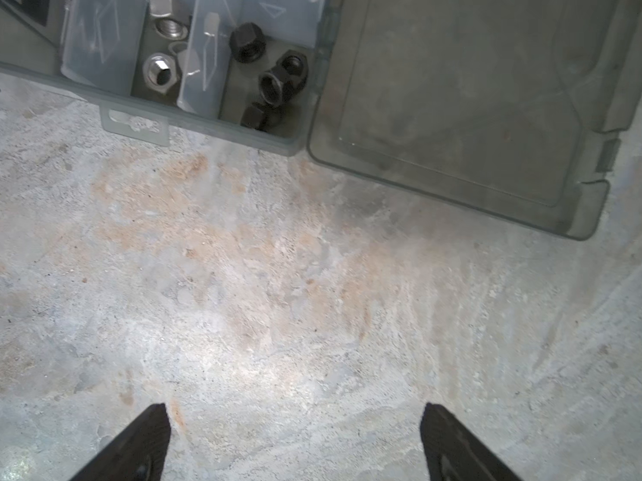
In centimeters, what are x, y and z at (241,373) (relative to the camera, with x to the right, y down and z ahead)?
(-6.4, 9.9, 22.0)

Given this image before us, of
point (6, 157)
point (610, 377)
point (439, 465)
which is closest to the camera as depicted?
point (439, 465)

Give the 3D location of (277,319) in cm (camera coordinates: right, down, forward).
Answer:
(-3.5, 5.8, 22.0)

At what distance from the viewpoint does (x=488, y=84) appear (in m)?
0.22

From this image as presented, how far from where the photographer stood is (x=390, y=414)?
0.747ft

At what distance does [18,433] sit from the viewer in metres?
0.21

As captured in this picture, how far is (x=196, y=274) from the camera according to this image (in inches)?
8.49

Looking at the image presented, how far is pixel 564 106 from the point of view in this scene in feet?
0.73

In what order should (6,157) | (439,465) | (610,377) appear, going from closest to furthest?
(439,465) < (6,157) < (610,377)

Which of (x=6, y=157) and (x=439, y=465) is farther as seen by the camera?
(x=6, y=157)

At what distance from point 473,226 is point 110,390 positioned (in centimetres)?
30.7

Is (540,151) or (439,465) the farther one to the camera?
(540,151)

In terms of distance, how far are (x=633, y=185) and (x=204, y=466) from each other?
377 millimetres

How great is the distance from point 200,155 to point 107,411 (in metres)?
0.21

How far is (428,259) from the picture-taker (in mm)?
224

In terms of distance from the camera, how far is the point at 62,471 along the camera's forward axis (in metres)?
0.21

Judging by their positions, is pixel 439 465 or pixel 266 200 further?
pixel 266 200

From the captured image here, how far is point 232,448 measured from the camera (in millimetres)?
222

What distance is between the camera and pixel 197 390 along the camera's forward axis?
21.9 cm

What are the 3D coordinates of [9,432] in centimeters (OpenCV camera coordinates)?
(-26.3, 15.1, 21.2)

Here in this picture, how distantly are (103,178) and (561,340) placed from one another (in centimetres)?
36.5

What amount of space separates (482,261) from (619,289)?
0.327 feet

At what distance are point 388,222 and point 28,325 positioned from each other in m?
0.30
